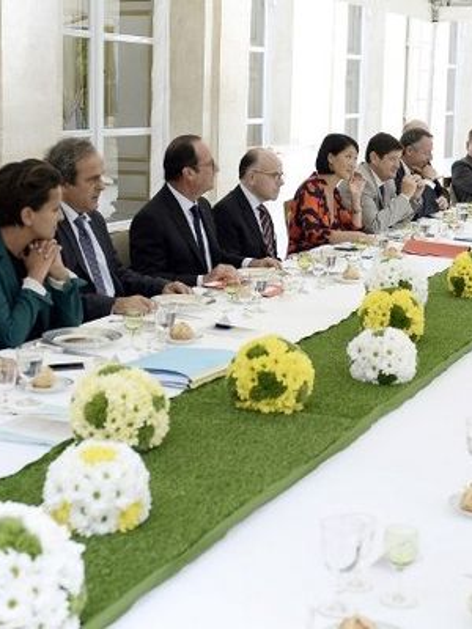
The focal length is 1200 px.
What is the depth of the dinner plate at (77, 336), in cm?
369.5
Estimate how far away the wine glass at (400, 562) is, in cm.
192.4
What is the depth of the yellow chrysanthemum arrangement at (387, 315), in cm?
376.6
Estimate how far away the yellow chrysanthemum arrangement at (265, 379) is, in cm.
291.2
